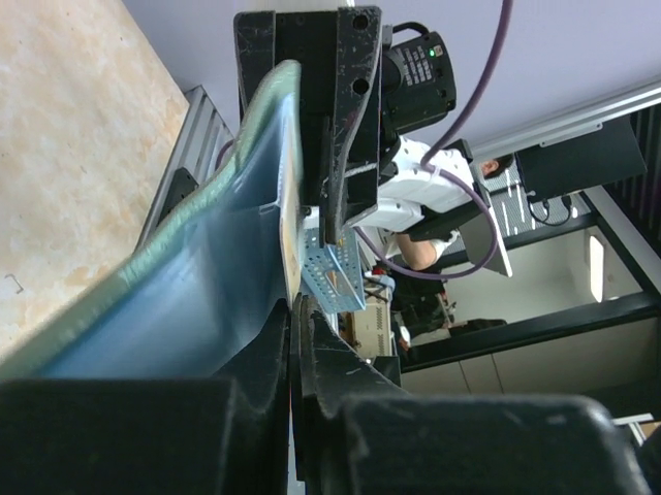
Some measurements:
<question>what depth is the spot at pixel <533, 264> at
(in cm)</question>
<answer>509.7 cm or so.</answer>
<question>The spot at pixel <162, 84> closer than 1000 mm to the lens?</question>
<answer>yes</answer>
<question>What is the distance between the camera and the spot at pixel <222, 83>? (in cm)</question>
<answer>Its depth is about 70.7 cm.</answer>
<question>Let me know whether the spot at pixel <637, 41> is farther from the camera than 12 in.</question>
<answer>yes</answer>
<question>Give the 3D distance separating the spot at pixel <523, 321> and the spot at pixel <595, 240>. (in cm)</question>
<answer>Somewhere around 109.6 cm.</answer>
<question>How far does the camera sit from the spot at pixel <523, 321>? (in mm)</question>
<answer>Roughly 4317 mm.</answer>
